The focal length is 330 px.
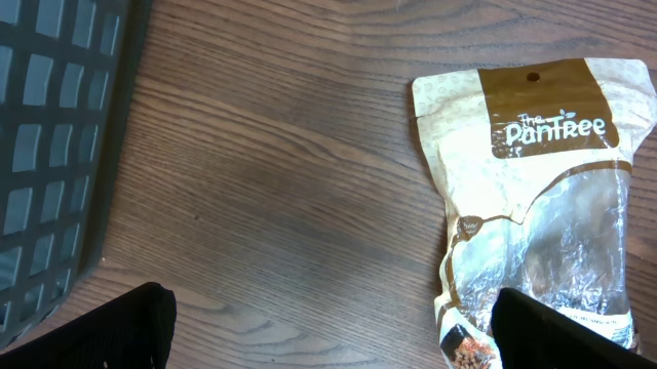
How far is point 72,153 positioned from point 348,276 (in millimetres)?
210

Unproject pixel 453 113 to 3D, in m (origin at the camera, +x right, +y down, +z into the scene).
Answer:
(0.079, -0.047, 0.214)

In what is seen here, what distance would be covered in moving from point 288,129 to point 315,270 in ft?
0.38

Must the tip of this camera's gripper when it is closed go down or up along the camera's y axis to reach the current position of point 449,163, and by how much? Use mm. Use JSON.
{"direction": "up", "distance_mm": 49}

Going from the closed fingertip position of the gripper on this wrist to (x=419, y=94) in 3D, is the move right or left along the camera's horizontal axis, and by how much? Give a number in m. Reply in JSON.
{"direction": "right", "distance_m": 0.060}

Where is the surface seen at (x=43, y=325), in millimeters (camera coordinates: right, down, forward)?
(-267, 131, 309)

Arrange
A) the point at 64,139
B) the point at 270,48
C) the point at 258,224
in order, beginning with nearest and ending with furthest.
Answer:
the point at 64,139 → the point at 270,48 → the point at 258,224

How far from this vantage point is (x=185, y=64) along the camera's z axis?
0.852 feet

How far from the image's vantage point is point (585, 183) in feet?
0.68

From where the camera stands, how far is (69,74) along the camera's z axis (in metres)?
0.19

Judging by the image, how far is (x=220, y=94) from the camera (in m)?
0.26

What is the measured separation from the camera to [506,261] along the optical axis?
0.23 metres

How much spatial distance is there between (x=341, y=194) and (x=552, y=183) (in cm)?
14.2

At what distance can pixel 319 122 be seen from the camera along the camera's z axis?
0.26 metres

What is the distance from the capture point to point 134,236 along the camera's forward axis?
28.6 centimetres

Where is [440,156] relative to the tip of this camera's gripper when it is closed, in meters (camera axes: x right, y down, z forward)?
(0.076, -0.053, 0.128)

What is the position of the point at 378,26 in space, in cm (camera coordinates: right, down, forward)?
(3.5, -11.6, 24.1)

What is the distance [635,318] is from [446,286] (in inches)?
5.81

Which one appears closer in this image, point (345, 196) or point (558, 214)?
point (558, 214)

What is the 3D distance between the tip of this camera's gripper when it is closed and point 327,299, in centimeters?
19.0

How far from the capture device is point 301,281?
275mm

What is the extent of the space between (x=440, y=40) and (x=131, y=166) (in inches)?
10.38

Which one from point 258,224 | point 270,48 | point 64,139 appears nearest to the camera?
point 64,139

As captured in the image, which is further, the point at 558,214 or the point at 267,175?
the point at 267,175

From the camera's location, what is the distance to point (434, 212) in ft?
0.84

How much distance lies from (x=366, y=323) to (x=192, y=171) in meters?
0.19

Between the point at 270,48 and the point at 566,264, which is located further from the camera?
the point at 270,48
